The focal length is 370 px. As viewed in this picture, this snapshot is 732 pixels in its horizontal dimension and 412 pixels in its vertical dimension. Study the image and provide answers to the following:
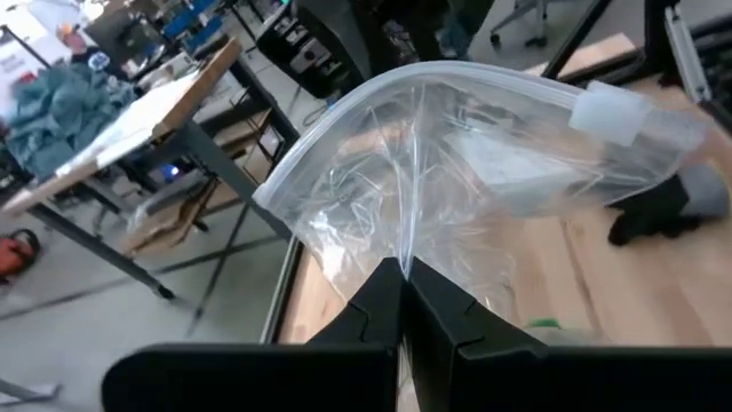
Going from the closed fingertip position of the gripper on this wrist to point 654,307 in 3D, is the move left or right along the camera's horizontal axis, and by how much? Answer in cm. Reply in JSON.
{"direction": "right", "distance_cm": 31.3}

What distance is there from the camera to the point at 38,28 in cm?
348.7

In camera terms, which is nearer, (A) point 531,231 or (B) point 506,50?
(A) point 531,231

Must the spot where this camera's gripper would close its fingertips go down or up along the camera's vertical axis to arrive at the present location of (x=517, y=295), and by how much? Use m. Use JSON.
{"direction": "down", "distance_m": 0.099}

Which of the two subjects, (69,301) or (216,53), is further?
(69,301)

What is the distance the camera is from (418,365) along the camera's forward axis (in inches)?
3.32

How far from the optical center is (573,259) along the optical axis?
0.497 m

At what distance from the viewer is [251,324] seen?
1.929 meters

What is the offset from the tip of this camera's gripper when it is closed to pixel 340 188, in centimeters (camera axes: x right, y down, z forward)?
(-2.2, -2.8, 4.8)

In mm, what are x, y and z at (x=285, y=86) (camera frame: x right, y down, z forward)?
(-937, -1384, 4172)

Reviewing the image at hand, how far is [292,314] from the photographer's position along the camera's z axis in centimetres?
68.5

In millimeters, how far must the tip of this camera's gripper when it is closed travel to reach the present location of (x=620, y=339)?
423

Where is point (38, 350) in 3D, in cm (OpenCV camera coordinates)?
(-260.9, 112.0, 289.8)

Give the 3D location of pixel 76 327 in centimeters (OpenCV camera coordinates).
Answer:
(-227.3, 92.4, 284.7)

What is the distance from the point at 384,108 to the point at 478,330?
0.110 m

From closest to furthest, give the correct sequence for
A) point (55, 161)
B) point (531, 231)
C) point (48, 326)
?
point (531, 231) → point (55, 161) → point (48, 326)

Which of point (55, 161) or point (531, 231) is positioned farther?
point (55, 161)

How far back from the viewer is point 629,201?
0.466m

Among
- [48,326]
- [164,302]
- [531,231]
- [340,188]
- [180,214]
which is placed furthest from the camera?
[48,326]

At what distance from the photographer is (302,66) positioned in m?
0.225

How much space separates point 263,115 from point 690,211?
185.9 centimetres

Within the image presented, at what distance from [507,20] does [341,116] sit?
3.134 meters

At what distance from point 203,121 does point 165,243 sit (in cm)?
69.0

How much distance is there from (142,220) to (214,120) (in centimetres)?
88.0

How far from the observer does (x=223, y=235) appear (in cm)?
271.8

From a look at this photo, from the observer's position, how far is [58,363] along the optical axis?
2614mm
